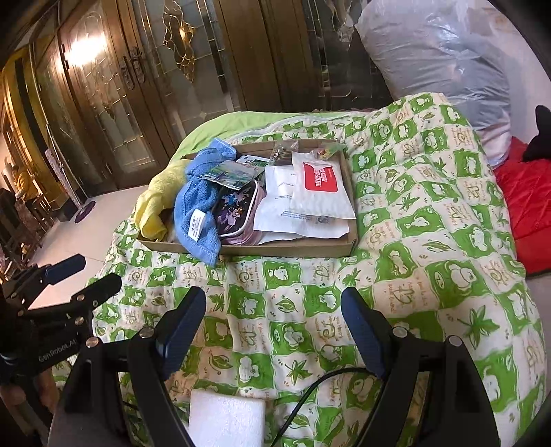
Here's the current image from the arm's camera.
Work out how far the shallow cardboard tray @ [286, 248] is from the camera's viewpoint.
9 in or so.
Work out how far the blue towel @ [196, 213] is from the camera's viewpoint.
9 in or so.
Work out how far the dark cartoon pouch @ [238, 213] is from the camera's viewpoint.
10 in or so.
Work out how far the yellow towel @ [155, 203] is from the camera's viewpoint.
10 in or so.
